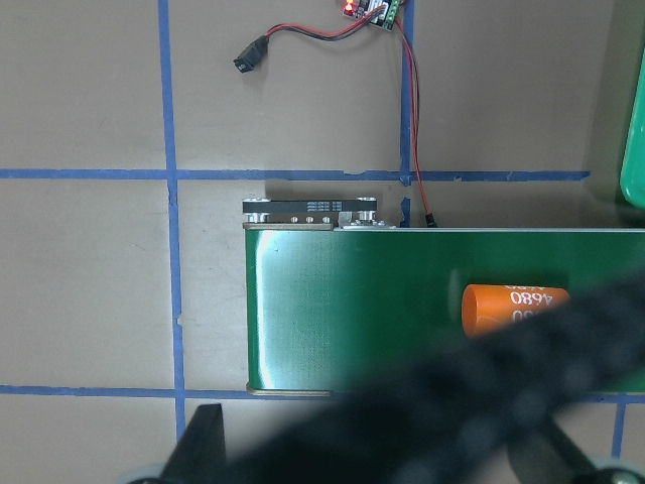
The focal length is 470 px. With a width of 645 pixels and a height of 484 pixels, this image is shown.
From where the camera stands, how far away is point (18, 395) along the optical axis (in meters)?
0.519

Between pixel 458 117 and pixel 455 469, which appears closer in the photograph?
pixel 455 469

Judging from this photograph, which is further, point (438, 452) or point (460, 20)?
point (460, 20)

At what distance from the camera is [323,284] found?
41.5cm

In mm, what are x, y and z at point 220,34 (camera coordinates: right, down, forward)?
(-104, -206, 460)

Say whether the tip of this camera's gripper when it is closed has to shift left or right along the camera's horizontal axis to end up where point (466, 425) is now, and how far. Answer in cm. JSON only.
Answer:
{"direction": "right", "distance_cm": 3.9}

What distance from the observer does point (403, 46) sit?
1.498ft

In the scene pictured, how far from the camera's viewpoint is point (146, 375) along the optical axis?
0.511 meters

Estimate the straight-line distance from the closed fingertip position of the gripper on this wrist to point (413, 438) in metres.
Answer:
0.021

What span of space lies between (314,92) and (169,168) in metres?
0.167

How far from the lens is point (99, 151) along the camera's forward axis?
0.480m

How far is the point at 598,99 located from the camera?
45.9 cm

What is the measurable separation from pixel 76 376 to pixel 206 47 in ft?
1.240

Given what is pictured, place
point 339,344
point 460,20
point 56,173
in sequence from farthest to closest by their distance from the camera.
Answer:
point 56,173 → point 460,20 → point 339,344

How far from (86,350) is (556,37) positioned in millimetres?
582

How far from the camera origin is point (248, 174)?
479 millimetres

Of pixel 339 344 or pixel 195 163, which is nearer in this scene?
pixel 339 344

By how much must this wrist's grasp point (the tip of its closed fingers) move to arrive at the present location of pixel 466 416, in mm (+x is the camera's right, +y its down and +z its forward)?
(39, 6, 11)

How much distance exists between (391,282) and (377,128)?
16.0 centimetres

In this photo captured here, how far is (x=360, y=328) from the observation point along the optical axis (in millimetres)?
419

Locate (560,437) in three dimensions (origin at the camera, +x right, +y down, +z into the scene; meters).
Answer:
(0.060, 0.049, 0.118)

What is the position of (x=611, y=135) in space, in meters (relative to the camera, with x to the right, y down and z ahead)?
(0.284, -0.108, 0.463)

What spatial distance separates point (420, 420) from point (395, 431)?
10 mm

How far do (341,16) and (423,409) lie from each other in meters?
0.400

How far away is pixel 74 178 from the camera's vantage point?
1.589ft

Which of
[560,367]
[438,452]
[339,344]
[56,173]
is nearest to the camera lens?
[438,452]

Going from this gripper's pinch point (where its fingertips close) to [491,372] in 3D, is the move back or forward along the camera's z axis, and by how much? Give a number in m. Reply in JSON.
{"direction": "forward", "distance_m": 0.030}
